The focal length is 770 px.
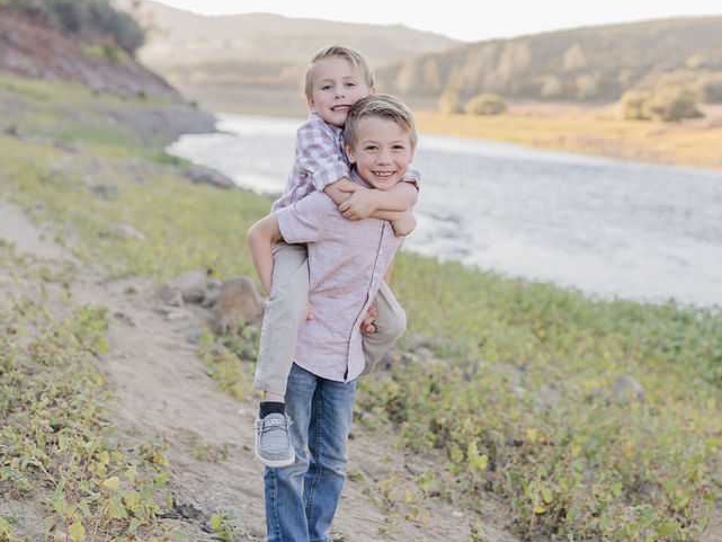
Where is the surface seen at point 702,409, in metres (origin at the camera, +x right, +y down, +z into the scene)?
(3.85, 1.57, 8.61)

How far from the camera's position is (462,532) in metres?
4.67

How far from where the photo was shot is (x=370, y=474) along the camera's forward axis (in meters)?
5.25

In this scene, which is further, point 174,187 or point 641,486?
point 174,187

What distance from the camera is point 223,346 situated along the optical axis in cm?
716

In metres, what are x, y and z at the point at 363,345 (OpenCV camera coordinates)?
(0.01, 0.34, 3.55)

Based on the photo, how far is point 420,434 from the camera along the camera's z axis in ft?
19.5

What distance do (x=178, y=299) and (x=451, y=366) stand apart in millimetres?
3017

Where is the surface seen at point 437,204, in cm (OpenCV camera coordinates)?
(283, -244, 2860)

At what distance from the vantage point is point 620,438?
6.12m

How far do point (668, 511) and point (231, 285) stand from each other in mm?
4682

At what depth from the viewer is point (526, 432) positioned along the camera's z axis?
5934 millimetres

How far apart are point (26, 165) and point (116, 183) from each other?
2.07 meters

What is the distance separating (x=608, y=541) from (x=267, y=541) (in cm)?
236

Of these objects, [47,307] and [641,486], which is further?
[47,307]

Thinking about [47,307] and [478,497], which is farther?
[47,307]

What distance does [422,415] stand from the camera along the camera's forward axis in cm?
618

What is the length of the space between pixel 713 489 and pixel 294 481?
4074mm

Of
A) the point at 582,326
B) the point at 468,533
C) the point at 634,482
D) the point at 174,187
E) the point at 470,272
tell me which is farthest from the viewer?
the point at 174,187

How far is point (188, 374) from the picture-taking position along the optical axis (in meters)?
6.31

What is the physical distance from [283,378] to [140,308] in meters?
5.24

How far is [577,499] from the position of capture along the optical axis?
16.2ft

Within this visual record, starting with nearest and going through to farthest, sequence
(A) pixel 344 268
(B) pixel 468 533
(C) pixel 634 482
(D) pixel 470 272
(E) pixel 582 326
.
1. (A) pixel 344 268
2. (B) pixel 468 533
3. (C) pixel 634 482
4. (E) pixel 582 326
5. (D) pixel 470 272
